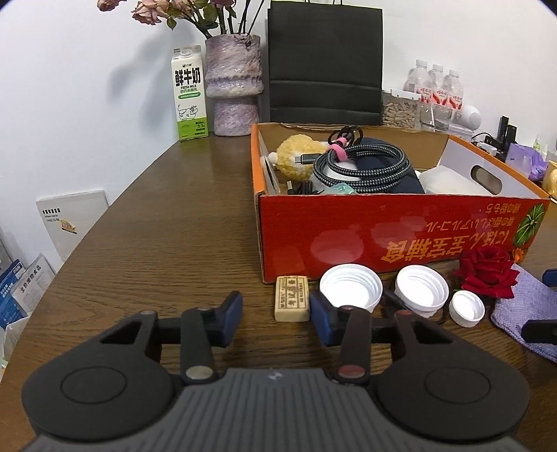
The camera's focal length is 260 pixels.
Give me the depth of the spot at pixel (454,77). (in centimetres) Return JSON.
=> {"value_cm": 52.5}
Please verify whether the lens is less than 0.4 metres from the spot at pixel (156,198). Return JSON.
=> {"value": true}
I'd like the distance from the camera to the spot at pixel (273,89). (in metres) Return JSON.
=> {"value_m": 0.509}
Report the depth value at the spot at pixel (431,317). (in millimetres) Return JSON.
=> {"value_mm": 153}
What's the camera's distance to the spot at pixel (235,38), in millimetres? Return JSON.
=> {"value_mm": 427}
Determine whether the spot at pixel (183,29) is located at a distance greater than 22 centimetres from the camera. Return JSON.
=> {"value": true}
